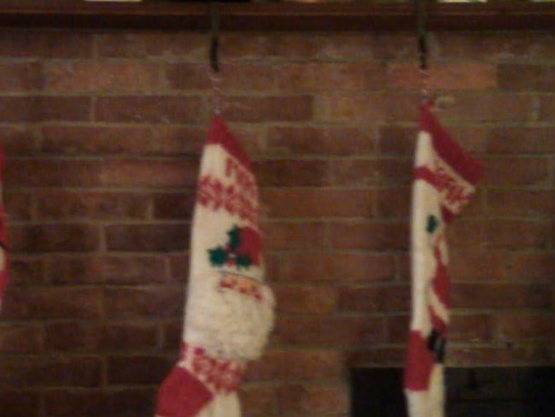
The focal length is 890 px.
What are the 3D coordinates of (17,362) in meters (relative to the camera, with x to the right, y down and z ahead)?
(-0.49, 0.29, 1.63)

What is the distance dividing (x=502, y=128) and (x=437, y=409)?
594 mm

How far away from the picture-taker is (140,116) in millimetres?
1708

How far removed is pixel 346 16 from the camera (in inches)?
66.9

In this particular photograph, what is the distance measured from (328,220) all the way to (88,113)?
19.9 inches

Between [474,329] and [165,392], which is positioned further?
[474,329]

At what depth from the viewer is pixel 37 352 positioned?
164 centimetres

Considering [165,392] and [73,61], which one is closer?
[165,392]

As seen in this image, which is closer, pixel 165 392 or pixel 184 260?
pixel 165 392

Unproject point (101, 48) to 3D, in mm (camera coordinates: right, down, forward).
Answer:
(-340, -306, 1711)

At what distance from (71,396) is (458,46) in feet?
3.33

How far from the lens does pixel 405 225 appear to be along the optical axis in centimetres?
177

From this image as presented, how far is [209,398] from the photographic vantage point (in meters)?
1.45

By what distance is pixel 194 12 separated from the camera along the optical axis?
165 cm

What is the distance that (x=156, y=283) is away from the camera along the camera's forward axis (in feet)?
5.51

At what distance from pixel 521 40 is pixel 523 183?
0.28 m

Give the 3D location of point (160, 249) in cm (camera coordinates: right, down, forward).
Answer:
(-23, 8, 169)

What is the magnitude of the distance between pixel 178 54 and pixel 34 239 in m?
0.45

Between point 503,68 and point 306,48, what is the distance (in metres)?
0.39

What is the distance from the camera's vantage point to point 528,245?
1.81 metres

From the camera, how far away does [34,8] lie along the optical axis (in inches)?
62.8
